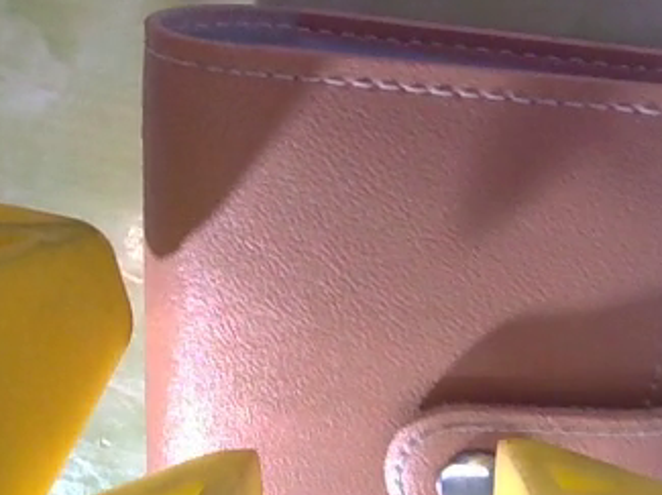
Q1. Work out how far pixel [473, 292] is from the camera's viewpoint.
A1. 9.8 cm.

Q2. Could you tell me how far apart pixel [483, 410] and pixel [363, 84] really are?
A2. 4.4 cm.

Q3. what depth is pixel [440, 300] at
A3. 9.9 cm.

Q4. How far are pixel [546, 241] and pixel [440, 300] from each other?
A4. 1.5 cm.

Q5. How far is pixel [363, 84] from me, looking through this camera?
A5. 8.9 cm.

